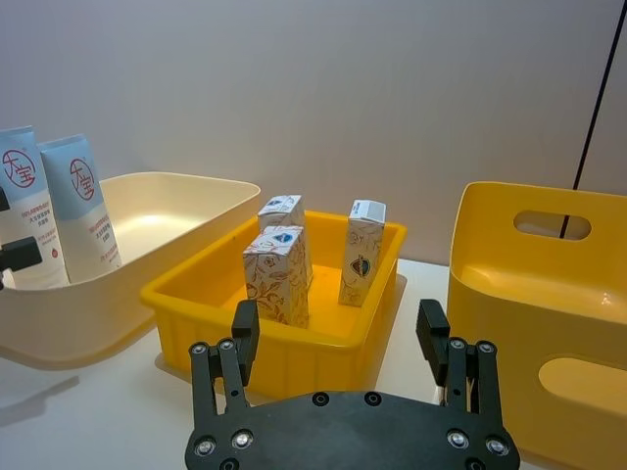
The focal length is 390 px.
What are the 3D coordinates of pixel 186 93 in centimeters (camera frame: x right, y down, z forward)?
(-18.9, -20.9, 56.4)

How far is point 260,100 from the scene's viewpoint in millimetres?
528

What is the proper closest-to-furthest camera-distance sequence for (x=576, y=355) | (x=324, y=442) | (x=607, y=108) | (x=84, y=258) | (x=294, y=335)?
1. (x=324, y=442)
2. (x=576, y=355)
3. (x=294, y=335)
4. (x=607, y=108)
5. (x=84, y=258)

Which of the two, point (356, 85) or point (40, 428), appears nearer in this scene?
point (40, 428)

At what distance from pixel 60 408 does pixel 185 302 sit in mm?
122

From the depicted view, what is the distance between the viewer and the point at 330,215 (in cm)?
47.8

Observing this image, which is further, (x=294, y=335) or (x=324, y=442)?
(x=294, y=335)

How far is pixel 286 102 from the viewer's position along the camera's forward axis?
515mm

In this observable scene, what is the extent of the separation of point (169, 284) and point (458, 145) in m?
0.36

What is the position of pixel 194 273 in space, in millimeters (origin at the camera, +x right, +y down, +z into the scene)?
(-110, 35, 352)

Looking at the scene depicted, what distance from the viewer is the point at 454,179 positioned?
477 mm

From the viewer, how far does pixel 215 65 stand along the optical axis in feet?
1.75

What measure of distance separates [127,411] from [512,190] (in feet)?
1.47

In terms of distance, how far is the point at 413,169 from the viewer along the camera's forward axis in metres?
0.49

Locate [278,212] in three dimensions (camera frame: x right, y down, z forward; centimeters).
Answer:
(-3.6, -2.2, 38.0)

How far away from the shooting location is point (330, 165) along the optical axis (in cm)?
52.6

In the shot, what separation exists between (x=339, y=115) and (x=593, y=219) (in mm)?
322

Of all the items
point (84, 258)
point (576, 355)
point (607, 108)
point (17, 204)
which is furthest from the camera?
point (84, 258)

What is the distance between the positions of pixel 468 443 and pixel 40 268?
449mm

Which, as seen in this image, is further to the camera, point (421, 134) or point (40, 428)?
point (421, 134)

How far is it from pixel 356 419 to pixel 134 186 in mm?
608

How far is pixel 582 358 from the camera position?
8.14 inches

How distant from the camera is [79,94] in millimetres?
636
